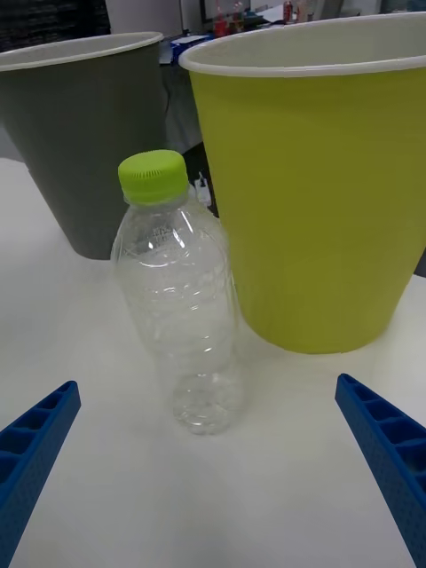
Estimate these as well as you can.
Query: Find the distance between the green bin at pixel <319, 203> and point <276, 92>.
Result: approx. 6.6 cm
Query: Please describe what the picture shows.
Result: The picture shows a clear plastic bottle with a lime-green cap on a white surface, in front of a dark grey bin and a yellow-green bin, with two blue gripper fingers at the lower edges.
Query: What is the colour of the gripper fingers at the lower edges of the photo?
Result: The gripper fingers are blue.
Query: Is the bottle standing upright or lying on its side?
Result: The bottle is standing upright.
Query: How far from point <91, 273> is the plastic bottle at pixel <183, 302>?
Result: approx. 30.4 cm
